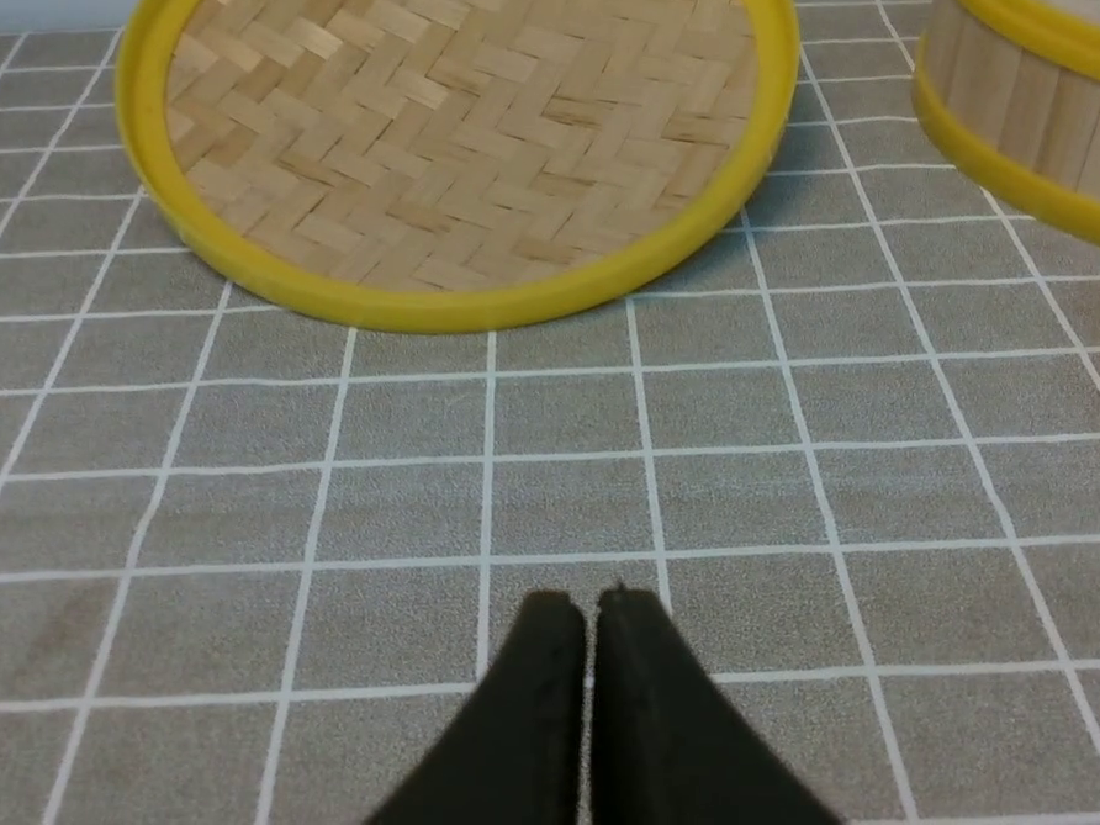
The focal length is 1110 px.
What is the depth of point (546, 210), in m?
0.408
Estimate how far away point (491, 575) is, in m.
0.295
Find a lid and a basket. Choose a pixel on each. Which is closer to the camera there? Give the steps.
Lid: at (463, 122), depth ≈ 44.2 cm
Basket: at (1078, 135), depth ≈ 38.8 cm
Depths: 38.8 < 44.2
Answer: basket
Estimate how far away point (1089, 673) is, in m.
0.269
